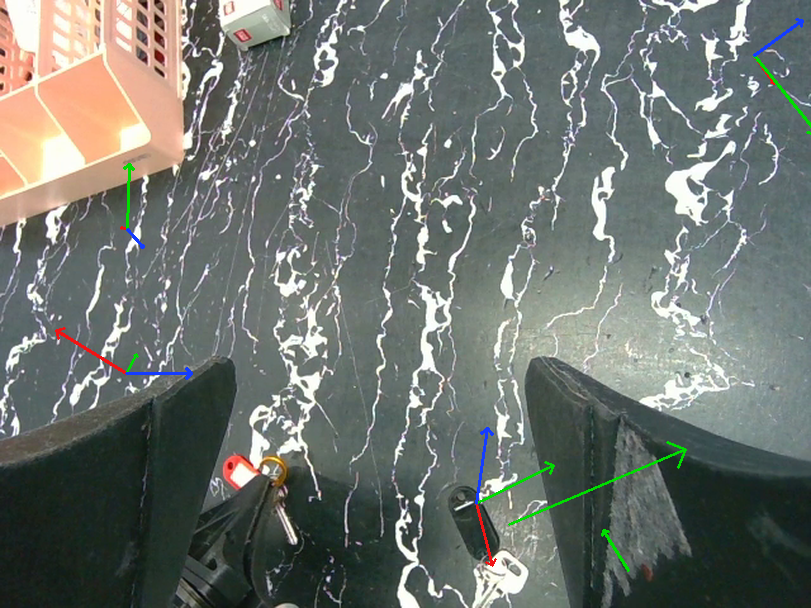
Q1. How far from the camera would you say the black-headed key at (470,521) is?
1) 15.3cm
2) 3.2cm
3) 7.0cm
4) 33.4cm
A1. 4

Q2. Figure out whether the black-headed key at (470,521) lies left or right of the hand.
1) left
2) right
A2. 2

